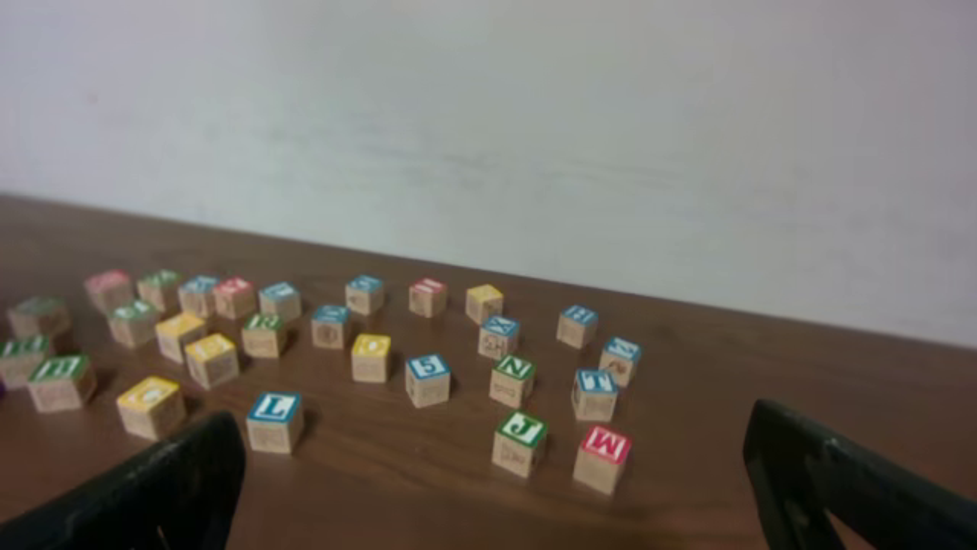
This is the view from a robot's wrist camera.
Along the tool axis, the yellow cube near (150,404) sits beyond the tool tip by 212 mm.
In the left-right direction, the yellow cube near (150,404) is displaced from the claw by 244 mm left.
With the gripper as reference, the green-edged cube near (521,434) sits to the right.
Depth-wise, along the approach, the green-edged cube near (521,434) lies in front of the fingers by 205 mm.
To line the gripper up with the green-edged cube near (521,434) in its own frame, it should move 26 mm right and 184 mm down.
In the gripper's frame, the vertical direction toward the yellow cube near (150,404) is down.
